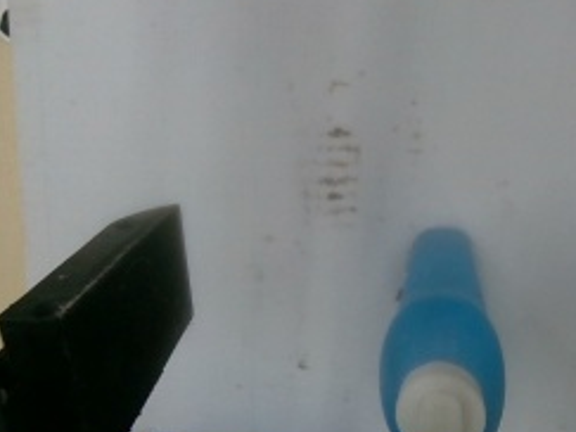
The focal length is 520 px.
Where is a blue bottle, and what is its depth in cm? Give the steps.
Position in the image: (442, 361)
Opposite edges: (385, 346), (498, 346)
Size in the image = 498 - 385 = 113 px
Real size: about 4.5 cm
Distance = focal length * real size / size in the image = 520 * 4.5 / 113 = 20.7 cm
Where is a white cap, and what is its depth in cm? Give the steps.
Position in the image: (442, 399)
Opposite edges: (397, 409), (484, 409)
Size in the image = 484 - 397 = 87 px
Real size: about 3.1 cm
Distance = focal length * real size / size in the image = 520 * 3.1 / 87 = 18.5 cm
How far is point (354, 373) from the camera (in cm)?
39.0
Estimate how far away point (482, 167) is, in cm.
34.8
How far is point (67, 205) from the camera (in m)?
0.414
